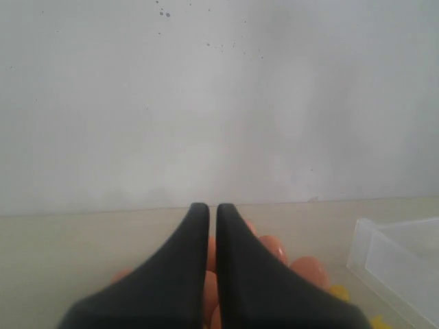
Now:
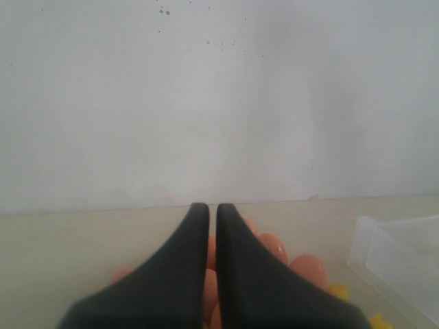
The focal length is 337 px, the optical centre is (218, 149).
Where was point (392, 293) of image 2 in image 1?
[391, 296]
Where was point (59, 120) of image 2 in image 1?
[59, 122]
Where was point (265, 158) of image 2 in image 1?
[265, 160]
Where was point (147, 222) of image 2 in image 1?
[147, 223]
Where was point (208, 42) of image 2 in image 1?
[208, 44]
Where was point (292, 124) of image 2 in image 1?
[292, 126]
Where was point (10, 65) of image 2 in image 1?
[11, 66]
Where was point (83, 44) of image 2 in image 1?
[83, 46]
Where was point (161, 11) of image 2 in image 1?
[161, 13]
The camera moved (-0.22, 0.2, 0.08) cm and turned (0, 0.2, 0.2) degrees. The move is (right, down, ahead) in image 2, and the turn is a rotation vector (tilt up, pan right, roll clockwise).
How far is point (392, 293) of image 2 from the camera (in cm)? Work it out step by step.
In image 1: (391, 296)
Lens distortion: small
With the camera's turn undone = (391, 296) rotated by (0, -0.2, -0.2) degrees = (390, 295)
Parallax in x = 390 − 392 = -2 px, too small to triangulate
Estimated depth ≈ 40.3 cm
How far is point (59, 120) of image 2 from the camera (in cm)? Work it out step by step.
In image 1: (59, 122)
Lens distortion: small
With the camera's turn undone = (59, 122) rotated by (0, -0.2, -0.2) degrees = (57, 123)
Parallax in y = 123 − 120 = 3 px, too small to triangulate
Estimated depth ≈ 51.5 cm
